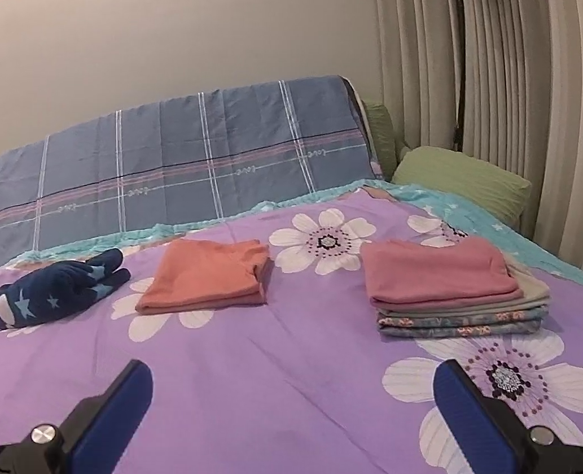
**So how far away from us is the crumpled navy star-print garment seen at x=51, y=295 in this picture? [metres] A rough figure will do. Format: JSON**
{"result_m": 0.47}

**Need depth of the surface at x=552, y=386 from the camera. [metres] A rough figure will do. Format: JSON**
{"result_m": 0.25}

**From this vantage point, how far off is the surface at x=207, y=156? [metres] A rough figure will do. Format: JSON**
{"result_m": 1.14}

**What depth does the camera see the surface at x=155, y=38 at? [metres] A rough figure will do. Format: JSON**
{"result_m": 1.18}

